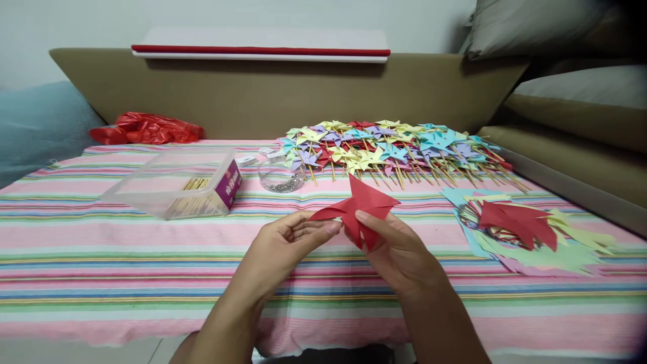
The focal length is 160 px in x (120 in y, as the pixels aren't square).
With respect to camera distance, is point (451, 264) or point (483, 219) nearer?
point (451, 264)

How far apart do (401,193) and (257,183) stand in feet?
1.266

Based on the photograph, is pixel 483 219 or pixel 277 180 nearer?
pixel 483 219

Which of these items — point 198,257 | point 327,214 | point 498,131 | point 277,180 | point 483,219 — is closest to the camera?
point 327,214

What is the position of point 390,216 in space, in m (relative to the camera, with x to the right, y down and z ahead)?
(0.107, 0.066, 0.235)

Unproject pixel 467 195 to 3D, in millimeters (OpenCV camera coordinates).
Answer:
(382, 42, 410)

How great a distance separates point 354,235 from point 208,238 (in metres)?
0.276

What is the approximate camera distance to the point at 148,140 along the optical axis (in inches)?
24.75

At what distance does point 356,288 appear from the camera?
24.1cm

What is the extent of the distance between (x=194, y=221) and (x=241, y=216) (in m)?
0.096

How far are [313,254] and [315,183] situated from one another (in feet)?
0.760

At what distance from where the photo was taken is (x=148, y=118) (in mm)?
618

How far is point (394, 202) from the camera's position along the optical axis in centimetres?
21.6

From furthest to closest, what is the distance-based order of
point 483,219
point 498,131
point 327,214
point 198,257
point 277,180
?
point 498,131 > point 277,180 > point 483,219 > point 198,257 > point 327,214

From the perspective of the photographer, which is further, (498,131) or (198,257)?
(498,131)

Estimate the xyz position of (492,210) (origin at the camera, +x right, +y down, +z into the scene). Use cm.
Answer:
(35.3, 7.3, 32.5)

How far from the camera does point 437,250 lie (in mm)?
293

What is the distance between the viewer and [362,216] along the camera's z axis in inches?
7.70

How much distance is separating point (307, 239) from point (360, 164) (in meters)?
0.357

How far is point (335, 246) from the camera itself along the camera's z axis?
29.5 centimetres

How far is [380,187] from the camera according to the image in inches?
17.12

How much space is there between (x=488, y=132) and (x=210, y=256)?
2.949 ft

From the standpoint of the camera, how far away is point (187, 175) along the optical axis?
0.442 m
